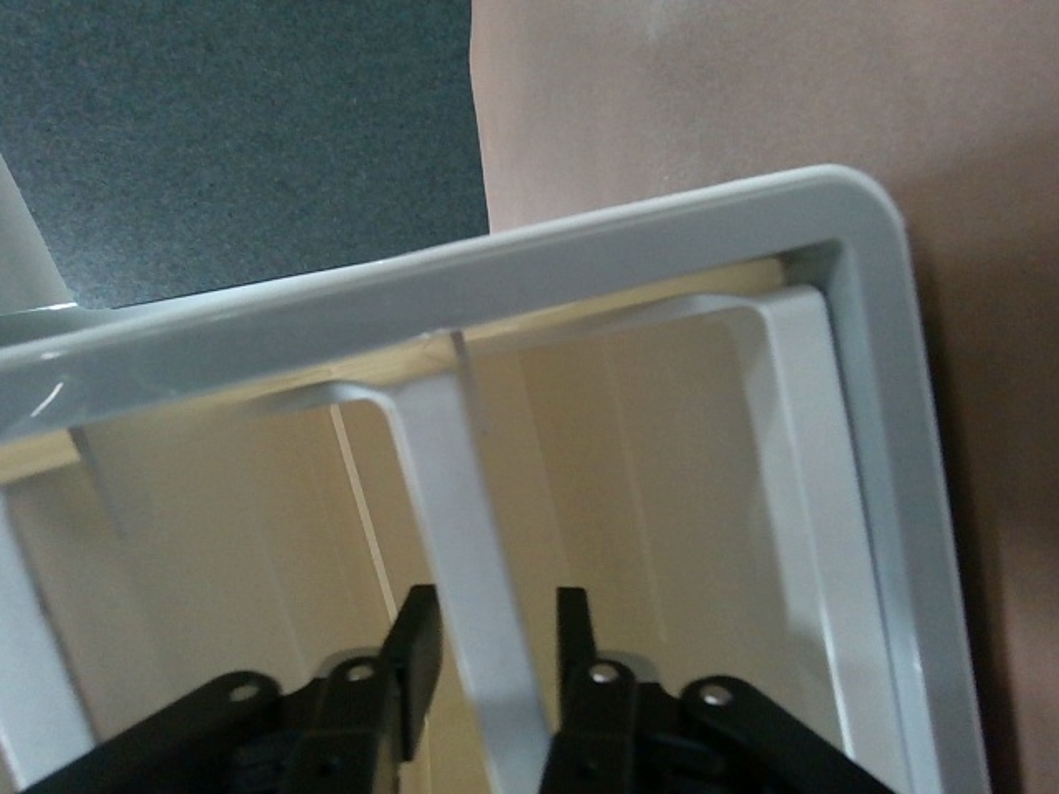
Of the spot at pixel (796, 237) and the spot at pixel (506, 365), the spot at pixel (506, 365) is higher.
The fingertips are 9 cm off the table.
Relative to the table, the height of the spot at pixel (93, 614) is 16 cm.
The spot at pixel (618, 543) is 5 cm above the table.
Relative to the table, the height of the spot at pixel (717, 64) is 0 cm.
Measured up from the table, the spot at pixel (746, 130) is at 0 cm.
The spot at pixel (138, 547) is 15 cm above the table.
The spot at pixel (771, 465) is 3 cm above the table.
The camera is 10 cm above the table.
